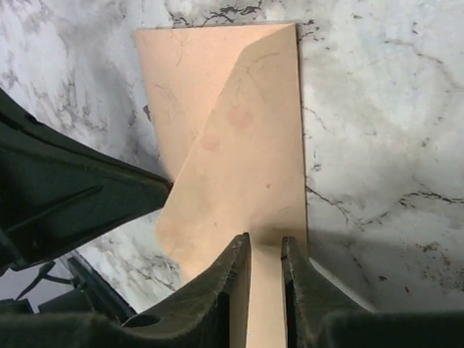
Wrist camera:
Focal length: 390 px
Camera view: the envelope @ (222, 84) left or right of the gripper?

left

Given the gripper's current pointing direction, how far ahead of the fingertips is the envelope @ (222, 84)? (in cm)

5.1

